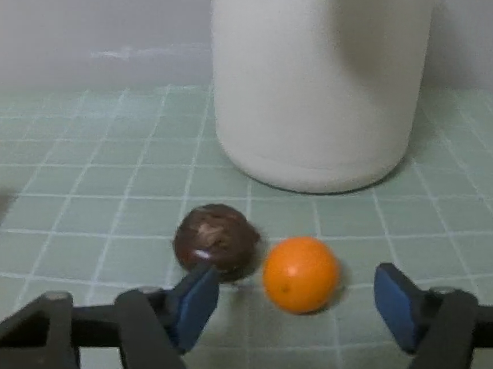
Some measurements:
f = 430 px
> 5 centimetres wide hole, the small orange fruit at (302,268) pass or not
yes
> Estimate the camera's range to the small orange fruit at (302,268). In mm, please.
about 163 millimetres
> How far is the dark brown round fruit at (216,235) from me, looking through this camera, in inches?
about 7.2 inches
